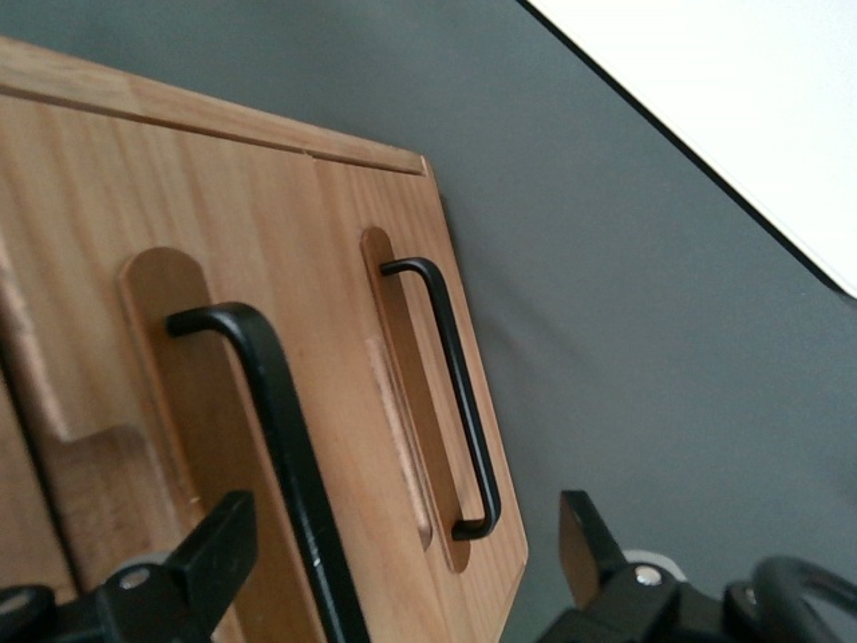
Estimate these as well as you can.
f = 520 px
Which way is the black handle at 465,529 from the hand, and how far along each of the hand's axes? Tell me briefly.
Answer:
Roughly 1.1 inches right, 3.5 inches down and 5.6 inches forward.
